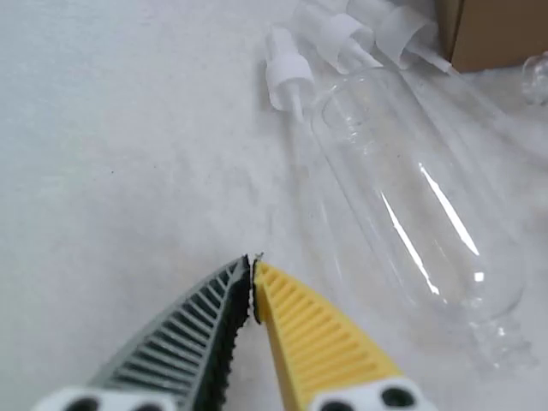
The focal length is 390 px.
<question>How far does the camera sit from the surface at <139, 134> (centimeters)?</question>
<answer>Approximately 22.4 centimeters</answer>
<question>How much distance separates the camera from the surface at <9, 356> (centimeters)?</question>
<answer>Approximately 19.9 centimeters</answer>
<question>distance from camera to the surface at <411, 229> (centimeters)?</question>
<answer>Approximately 15.6 centimeters</answer>
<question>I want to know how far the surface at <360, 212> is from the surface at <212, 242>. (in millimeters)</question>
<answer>Approximately 70 millimeters</answer>
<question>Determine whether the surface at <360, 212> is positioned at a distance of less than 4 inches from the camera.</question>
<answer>No</answer>
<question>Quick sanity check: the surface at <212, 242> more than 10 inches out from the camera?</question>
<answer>No</answer>
